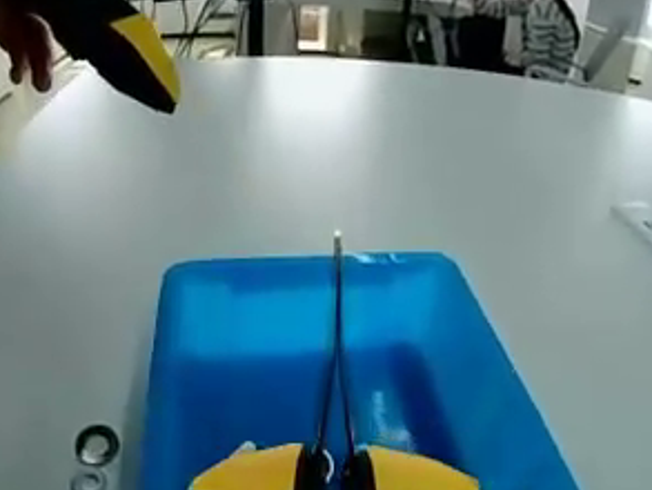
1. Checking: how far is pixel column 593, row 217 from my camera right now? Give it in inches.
about 13.8 inches
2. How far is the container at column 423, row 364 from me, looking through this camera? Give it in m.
about 0.206 meters
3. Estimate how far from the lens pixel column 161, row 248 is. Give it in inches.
about 10.9 inches
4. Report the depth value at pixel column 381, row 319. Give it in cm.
about 21.1 centimeters
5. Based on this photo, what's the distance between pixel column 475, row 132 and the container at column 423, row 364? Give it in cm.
about 34.5 centimeters
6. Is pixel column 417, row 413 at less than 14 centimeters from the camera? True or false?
false
